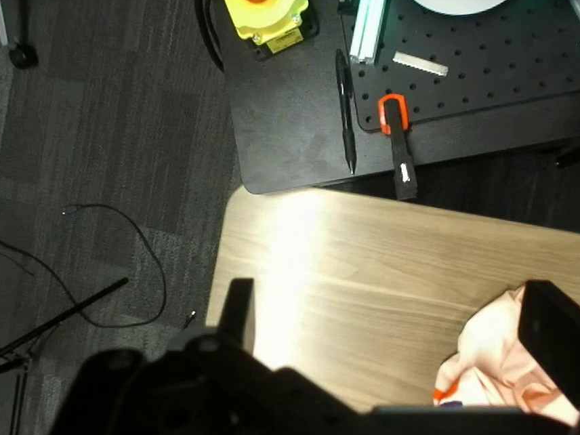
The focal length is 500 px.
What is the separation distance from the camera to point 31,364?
1546 mm

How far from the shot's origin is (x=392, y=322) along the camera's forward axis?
23.54 inches

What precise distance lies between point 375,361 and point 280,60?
377 mm

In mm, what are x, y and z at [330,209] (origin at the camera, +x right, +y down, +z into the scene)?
(51, -10, 614)

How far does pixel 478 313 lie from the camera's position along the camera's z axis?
576 mm

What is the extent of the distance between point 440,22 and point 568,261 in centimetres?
30.1

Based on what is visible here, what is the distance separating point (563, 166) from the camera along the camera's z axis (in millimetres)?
682

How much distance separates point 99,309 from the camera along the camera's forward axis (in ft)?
4.912

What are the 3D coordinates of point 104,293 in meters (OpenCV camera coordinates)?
(-0.535, 0.219, 1.438)

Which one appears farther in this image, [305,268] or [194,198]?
[194,198]

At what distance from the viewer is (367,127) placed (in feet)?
1.807

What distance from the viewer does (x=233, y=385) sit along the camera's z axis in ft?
0.316

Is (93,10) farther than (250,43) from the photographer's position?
Yes

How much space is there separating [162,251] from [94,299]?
0.230 m

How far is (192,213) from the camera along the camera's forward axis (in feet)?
4.710

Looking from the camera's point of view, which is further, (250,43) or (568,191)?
(568,191)

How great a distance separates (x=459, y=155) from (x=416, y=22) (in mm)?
150
